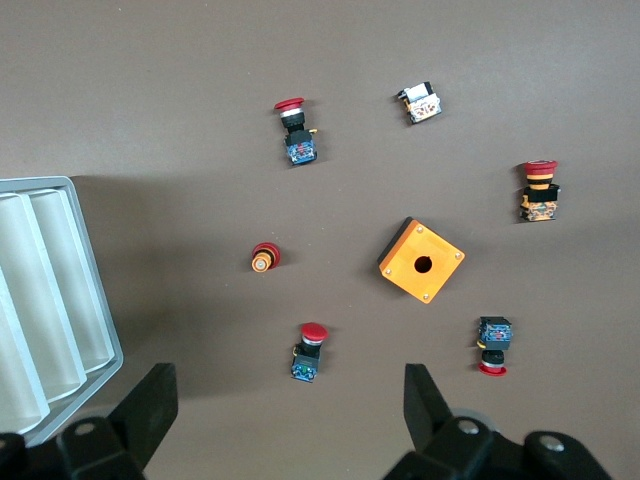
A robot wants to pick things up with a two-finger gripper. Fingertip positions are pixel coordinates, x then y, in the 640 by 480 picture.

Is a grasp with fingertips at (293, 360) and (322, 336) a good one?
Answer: No

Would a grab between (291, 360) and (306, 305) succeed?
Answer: No

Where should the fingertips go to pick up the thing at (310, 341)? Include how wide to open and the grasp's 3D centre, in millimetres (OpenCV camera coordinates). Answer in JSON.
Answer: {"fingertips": [[288, 343], [327, 353]], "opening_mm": 58, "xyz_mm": [-22, 150, 558]}

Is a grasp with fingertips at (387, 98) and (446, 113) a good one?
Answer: Yes

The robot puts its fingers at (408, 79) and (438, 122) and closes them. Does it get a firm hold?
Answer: Yes

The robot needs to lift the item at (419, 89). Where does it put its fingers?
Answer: [[397, 112], [440, 93]]

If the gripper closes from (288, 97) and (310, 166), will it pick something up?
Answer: Yes

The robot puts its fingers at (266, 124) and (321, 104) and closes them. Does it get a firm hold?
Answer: Yes

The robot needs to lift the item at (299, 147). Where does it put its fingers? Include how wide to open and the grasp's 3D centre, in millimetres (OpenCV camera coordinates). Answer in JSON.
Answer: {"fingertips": [[277, 138], [318, 126]], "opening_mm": 55, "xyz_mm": [-32, -142, 492]}

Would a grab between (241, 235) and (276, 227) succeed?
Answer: No

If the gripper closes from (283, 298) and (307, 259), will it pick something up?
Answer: No

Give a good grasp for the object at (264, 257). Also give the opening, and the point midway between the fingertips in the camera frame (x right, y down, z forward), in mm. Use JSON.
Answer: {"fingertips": [[249, 251], [281, 263]], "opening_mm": 46, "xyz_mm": [-77, 17, 518]}

